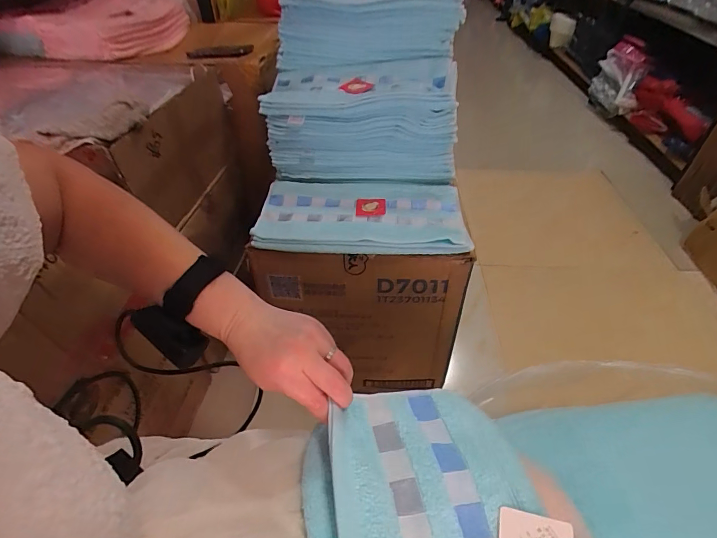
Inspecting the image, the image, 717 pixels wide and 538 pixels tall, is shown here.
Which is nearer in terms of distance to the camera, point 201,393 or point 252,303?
point 252,303

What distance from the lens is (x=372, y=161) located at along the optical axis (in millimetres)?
717

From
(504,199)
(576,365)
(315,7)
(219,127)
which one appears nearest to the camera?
(576,365)

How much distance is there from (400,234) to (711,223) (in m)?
1.118

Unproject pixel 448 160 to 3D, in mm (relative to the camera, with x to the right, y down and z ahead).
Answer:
(164, -196, 704)

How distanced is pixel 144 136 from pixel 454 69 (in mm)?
550

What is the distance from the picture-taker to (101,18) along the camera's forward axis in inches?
36.96

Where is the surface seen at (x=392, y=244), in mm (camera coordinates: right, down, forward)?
(53, -38, 597)

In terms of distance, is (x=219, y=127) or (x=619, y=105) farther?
(x=619, y=105)

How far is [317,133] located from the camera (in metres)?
0.689

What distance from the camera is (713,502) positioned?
1.349 ft

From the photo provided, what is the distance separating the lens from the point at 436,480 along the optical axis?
1.021ft

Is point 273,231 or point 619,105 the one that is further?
point 619,105

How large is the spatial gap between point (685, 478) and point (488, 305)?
25.50 inches

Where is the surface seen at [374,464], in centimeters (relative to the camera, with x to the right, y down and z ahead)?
(1.4, 16.2, 32.0)

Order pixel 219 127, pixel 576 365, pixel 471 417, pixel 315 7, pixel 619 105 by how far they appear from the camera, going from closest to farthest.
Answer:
1. pixel 471 417
2. pixel 576 365
3. pixel 315 7
4. pixel 219 127
5. pixel 619 105

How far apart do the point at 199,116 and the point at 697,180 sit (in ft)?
5.163

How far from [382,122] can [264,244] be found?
0.290m

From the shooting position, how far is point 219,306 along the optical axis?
0.354 m

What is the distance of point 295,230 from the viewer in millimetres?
628

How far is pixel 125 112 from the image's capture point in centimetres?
62.8

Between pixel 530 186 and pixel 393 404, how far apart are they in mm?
1216

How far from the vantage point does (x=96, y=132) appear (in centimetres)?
57.4
